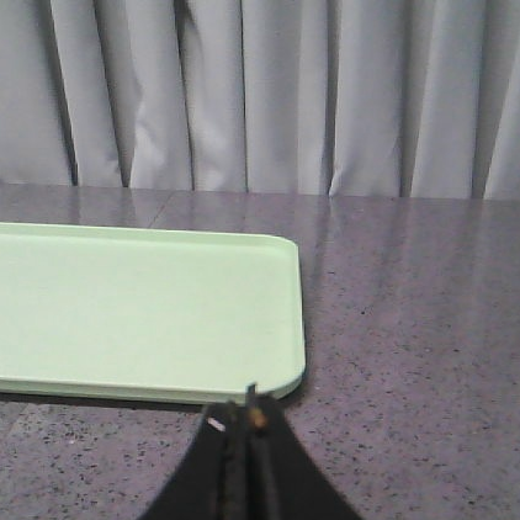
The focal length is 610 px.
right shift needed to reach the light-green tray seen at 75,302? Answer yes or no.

No

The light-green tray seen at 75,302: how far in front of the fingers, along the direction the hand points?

The light-green tray seen at 75,302 is 28.7 cm ahead.

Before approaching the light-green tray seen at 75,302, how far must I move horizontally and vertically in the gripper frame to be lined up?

Move 11.2 cm to the left and 8.9 cm down.

